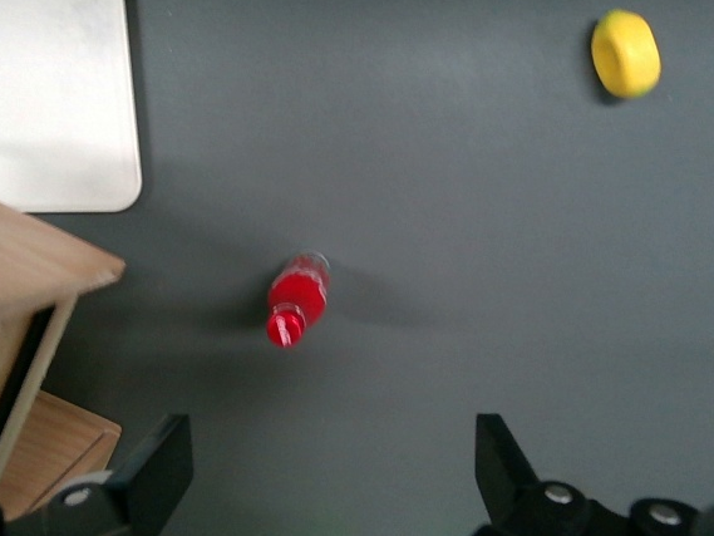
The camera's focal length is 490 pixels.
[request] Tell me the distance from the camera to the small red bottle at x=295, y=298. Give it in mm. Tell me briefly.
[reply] Roughly 411 mm from the viewpoint.
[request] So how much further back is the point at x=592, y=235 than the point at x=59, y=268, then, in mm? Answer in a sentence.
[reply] My estimate is 228 mm.
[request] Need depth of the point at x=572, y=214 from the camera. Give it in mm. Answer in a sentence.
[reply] I'd estimate 537 mm.
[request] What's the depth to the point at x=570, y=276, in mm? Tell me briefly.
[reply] 554 mm, roughly.
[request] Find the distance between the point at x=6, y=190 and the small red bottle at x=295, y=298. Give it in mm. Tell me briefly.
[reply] ~368 mm
